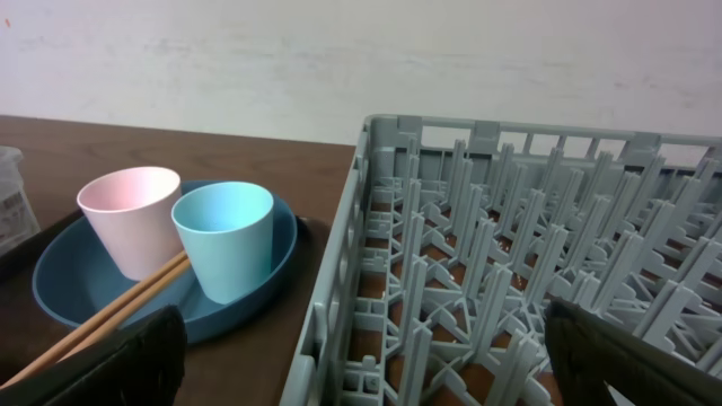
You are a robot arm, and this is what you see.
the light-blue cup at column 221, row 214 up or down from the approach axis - down
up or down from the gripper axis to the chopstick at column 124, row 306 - down
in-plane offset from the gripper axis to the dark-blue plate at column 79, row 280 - left 23.5cm and down 11.6cm
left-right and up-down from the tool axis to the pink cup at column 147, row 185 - left 19.2cm and down 5.2cm
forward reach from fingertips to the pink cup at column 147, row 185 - 23.2cm
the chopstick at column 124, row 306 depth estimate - 24.4cm
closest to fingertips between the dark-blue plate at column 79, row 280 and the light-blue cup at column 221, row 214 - the light-blue cup
